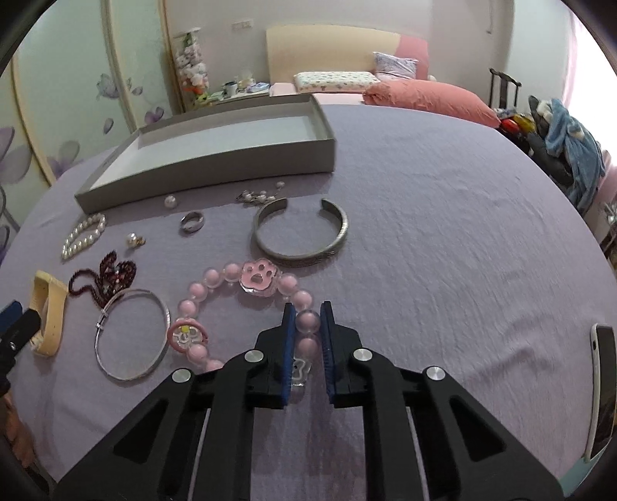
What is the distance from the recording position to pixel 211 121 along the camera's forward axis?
34.0 cm

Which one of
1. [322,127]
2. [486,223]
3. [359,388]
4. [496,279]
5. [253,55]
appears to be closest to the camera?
[359,388]

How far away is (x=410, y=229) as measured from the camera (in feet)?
0.564

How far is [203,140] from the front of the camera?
304mm

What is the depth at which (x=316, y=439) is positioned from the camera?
3.39 inches

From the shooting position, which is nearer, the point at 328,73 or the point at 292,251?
the point at 292,251

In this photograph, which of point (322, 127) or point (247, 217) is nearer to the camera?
point (247, 217)

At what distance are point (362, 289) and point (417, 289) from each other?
0.036m

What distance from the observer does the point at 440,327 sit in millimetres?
120

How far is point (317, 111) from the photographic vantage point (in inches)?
11.21

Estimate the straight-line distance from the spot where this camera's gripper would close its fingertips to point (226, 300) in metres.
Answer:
0.053

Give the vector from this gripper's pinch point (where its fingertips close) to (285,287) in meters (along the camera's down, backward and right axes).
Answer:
(-0.015, -0.006, -0.014)

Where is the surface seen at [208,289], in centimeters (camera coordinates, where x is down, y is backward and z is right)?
(2.5, -14.3, -6.5)

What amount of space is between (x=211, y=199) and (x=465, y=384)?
0.243 metres

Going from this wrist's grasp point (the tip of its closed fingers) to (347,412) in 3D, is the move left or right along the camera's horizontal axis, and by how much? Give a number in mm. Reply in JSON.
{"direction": "right", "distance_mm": 18}

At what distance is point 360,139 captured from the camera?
278 millimetres

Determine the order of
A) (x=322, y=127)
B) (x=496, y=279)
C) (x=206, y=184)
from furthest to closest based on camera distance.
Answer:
1. (x=322, y=127)
2. (x=206, y=184)
3. (x=496, y=279)

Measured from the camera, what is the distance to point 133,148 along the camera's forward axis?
0.312 metres

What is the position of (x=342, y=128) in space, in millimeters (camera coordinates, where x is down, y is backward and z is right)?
(-173, -304, 48)

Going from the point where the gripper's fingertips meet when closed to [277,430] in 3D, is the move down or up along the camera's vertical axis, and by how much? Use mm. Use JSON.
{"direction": "down", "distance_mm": 50}

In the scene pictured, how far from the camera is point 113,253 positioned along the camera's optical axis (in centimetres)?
16.3

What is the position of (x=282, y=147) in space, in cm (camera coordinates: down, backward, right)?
(-9.2, -19.9, -2.3)

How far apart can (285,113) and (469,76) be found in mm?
2779

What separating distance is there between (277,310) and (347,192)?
122 millimetres

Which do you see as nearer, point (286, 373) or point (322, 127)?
point (286, 373)

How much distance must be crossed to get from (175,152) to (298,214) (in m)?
0.243

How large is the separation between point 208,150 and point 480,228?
32.6 cm
